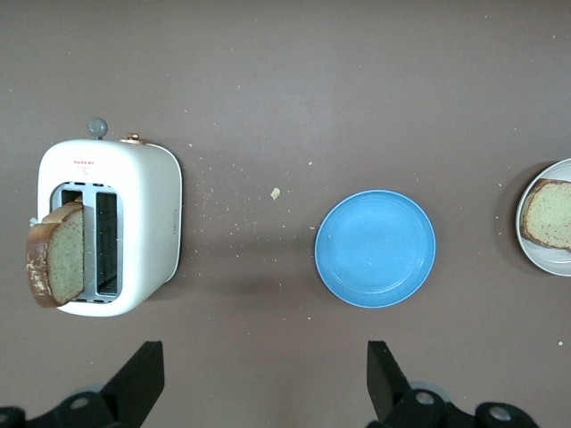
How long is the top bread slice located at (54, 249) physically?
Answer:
10.6 centimeters
